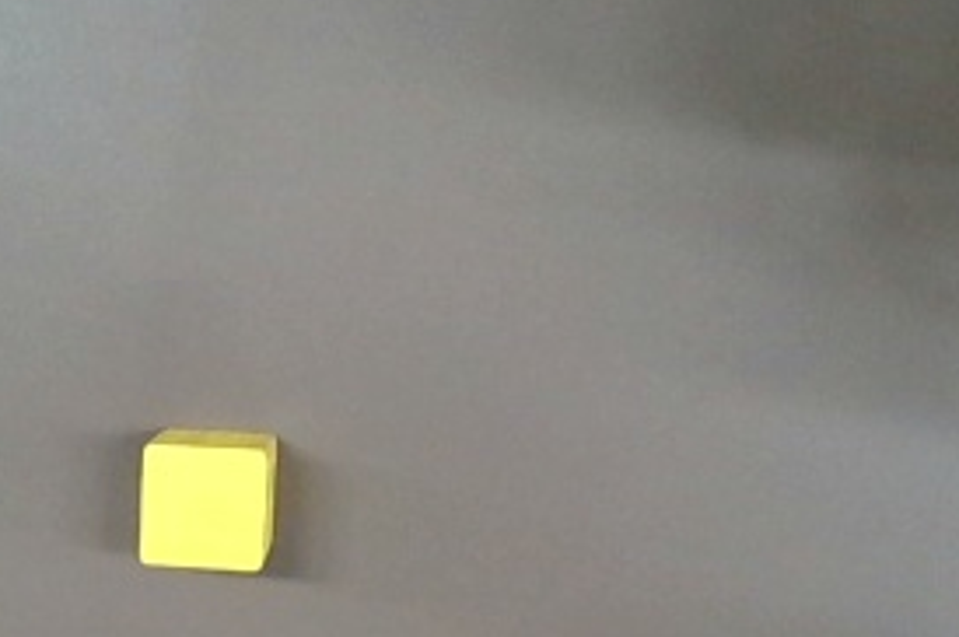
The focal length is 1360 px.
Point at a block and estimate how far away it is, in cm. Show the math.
Position in the image: (208, 477)
Edge pixels: (205, 567), (211, 431)
Apparent span = sqrt((211 - 205)^2 + (567 - 431)^2) = 136 px
Actual span ≈ 5.4 cm
Depth = focal length * actual span / apparent span = 1360 * 5.4 / 136 = 54.0 cm
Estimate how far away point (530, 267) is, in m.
0.565
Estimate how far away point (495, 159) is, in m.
0.557
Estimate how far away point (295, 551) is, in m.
0.593
